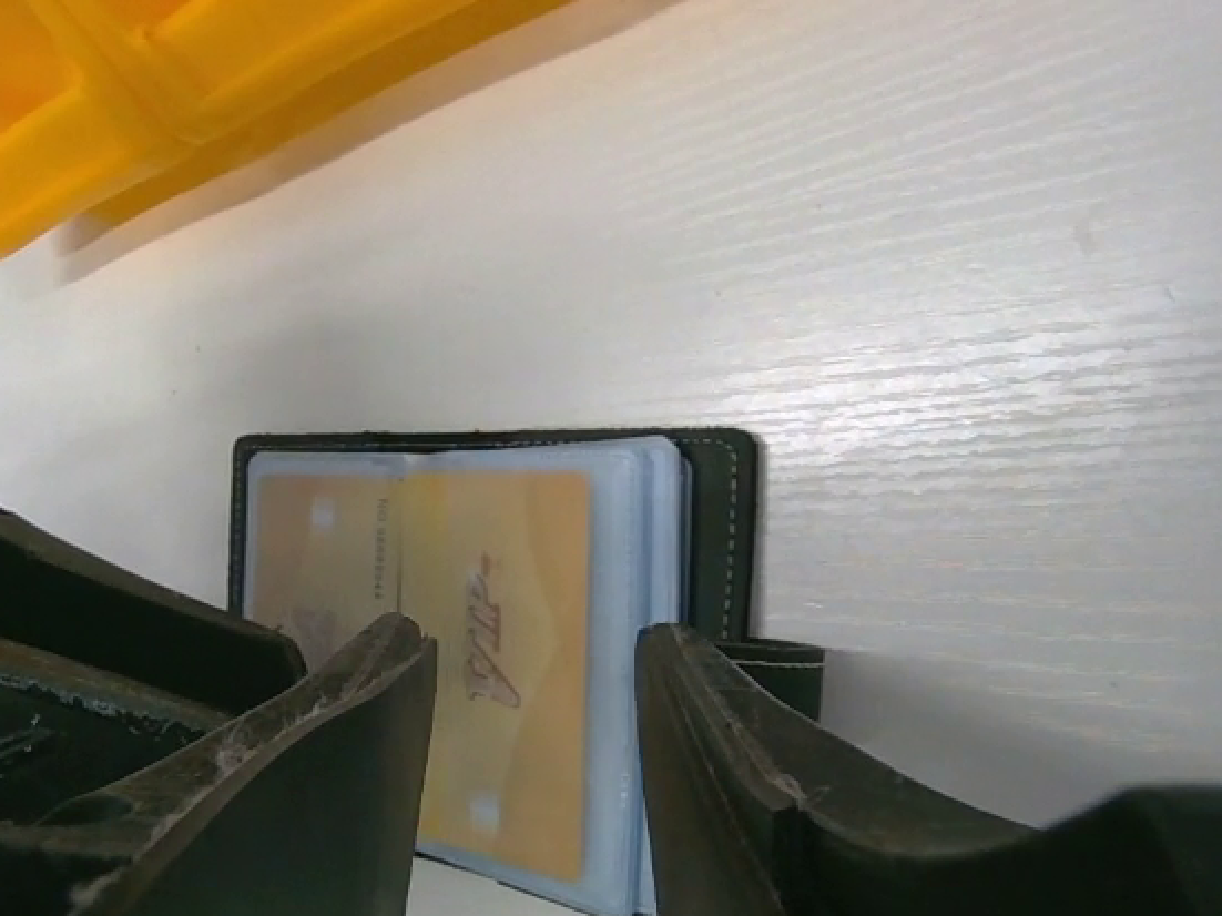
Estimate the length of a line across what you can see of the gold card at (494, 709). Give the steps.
Actual size: about 8.6 cm
Opposite edges: (494, 473), (494, 857)
Size in pixels = 857 - 473 = 384 px
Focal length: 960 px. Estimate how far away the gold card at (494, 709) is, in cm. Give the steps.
Depth = focal length * actual size / size in pixels = 960 * 8.6 / 384 = 21.5 cm
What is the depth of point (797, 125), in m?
0.186
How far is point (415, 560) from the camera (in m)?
0.230
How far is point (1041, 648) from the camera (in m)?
0.160
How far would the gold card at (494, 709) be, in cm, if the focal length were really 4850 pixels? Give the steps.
Depth = focal length * actual size / size in pixels = 4850 * 8.6 / 384 = 108.6 cm
